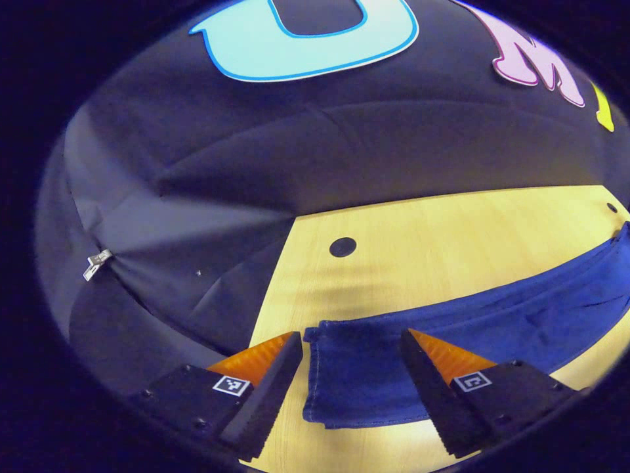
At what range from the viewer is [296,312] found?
31.4cm

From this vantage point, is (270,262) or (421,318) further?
(270,262)

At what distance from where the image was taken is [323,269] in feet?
1.218

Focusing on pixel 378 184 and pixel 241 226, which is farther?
pixel 241 226

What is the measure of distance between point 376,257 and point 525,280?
0.858ft

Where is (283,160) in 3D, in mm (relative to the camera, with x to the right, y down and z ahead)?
(-62, -156, 359)

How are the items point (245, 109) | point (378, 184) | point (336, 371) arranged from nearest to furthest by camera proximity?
point (336, 371)
point (245, 109)
point (378, 184)

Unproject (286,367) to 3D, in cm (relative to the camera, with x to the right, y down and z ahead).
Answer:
(-2.2, 9.2, 10.7)

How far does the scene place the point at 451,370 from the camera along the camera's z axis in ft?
0.222

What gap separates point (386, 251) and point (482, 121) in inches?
12.79

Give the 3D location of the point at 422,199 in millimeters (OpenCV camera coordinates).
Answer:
(237, -97, 418)

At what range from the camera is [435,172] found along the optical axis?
1.132 ft

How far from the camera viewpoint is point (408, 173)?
36.1cm

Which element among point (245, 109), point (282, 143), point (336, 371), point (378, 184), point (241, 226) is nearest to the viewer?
point (336, 371)

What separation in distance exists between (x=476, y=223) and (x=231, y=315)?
2.177 ft

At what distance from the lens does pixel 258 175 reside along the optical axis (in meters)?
0.393

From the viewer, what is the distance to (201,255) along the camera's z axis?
472 millimetres

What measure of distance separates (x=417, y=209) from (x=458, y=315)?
26.6cm

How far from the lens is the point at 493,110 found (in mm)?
188

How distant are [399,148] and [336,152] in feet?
0.361

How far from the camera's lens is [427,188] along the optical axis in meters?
0.389

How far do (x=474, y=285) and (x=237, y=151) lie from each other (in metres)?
0.467
